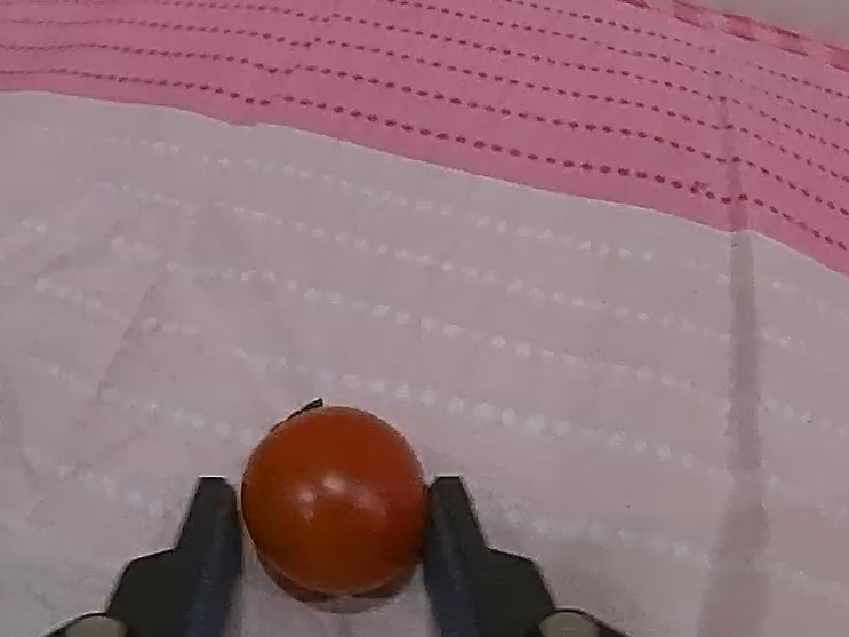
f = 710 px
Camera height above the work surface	4.8 inches
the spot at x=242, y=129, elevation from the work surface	0.0 inches
